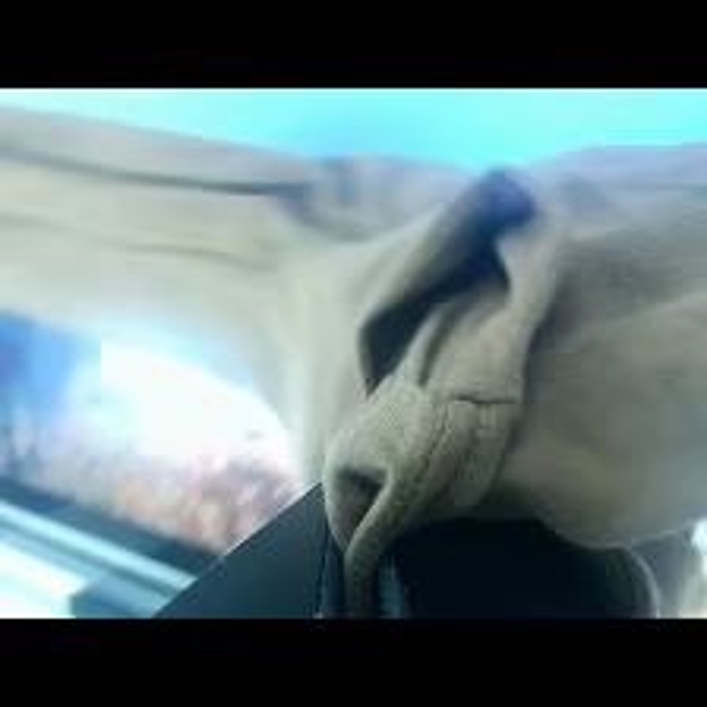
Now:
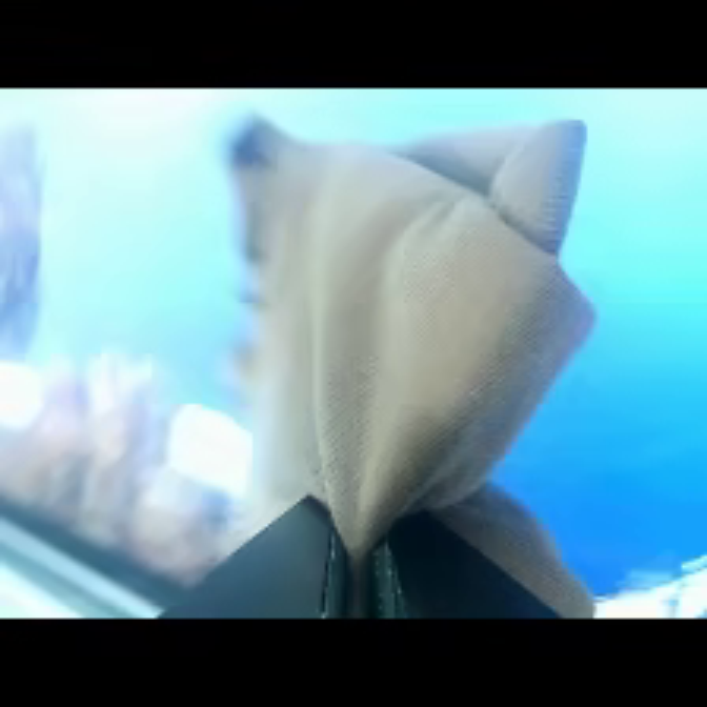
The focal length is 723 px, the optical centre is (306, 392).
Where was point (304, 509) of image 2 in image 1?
on the gripper
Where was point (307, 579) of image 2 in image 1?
on the gripper
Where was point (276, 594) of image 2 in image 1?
on the gripper
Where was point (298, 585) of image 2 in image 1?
on the gripper
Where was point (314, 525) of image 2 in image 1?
on the gripper
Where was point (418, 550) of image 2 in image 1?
on the gripper
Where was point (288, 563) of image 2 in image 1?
on the gripper
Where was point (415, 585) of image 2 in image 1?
on the gripper
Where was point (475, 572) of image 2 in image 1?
on the gripper
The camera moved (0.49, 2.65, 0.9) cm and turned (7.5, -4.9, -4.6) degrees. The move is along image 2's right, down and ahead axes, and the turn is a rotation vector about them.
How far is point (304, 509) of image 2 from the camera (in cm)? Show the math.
In image 1: it moves with the camera, so can't triangulate
Estimated depth ≈ 14.4 cm
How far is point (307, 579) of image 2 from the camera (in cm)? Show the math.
In image 1: it moves with the camera, so can't triangulate
Estimated depth ≈ 11.3 cm
